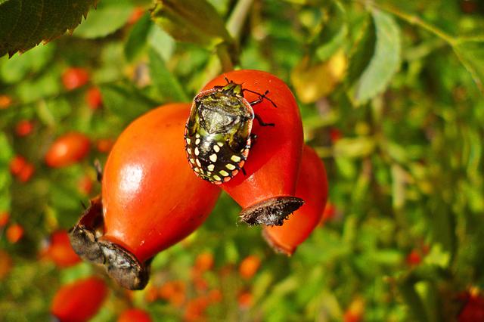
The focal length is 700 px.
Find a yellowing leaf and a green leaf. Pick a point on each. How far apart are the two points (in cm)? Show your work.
Yellowing leaf: pixel (318, 77), depth ~ 15.2 cm
Green leaf: pixel (380, 59), depth ~ 13.7 cm
Difference across the image ~ 1.0 cm
Depth difference = 15.2 - 13.7 = 1.5 cm
Distance = sqrt(difference across the image**2 + depth difference**2) = sqrt(1.0**2 + 1.5**2) = 1.8 cm
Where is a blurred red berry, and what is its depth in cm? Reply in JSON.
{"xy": [67, 150], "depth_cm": 23.1}
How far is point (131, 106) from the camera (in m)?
0.134
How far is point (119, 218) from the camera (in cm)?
10.3
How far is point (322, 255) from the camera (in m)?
0.196
